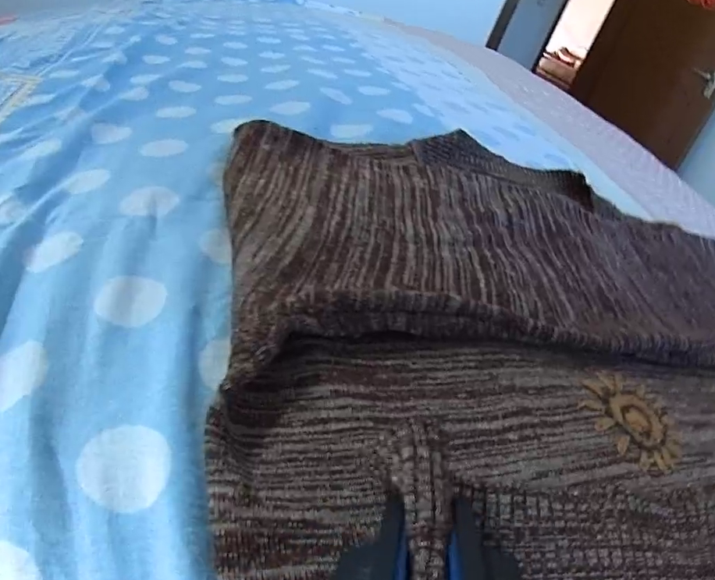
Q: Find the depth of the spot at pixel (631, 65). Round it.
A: 223 cm
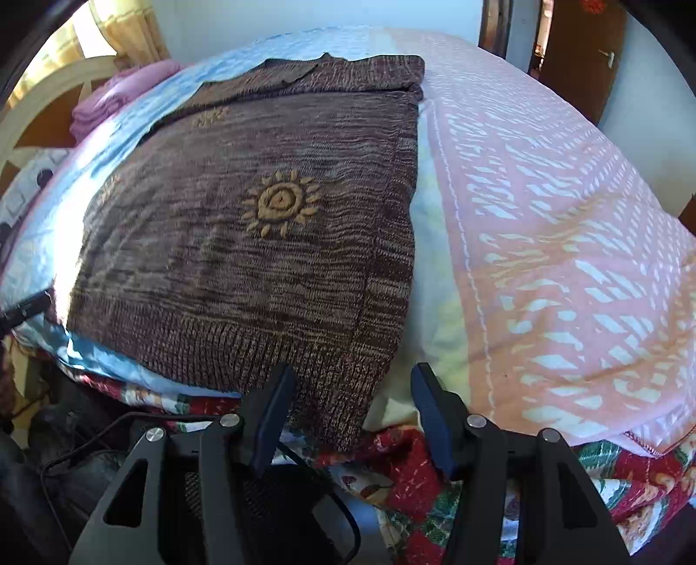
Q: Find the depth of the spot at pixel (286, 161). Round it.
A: 18 cm
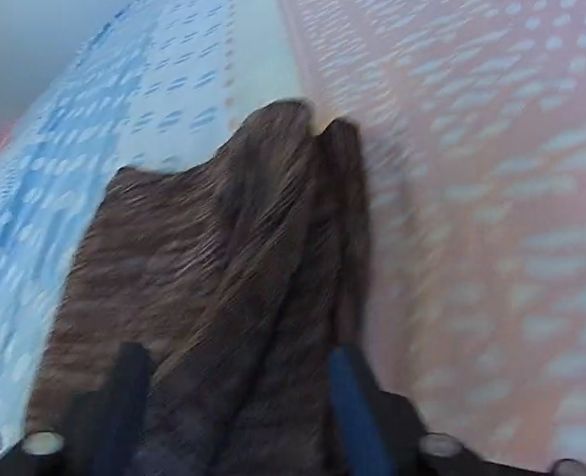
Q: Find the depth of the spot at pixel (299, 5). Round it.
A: 44 cm
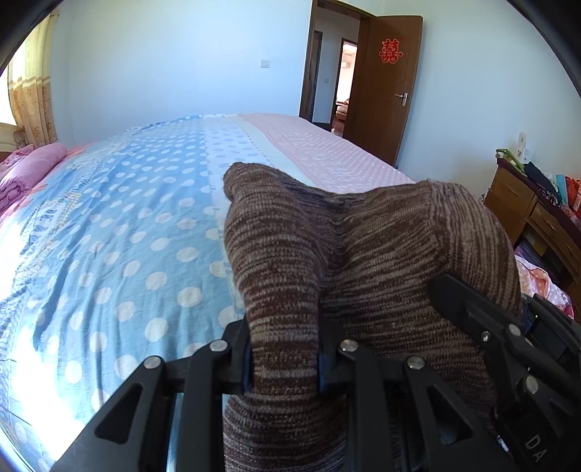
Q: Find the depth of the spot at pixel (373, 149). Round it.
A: 235 cm
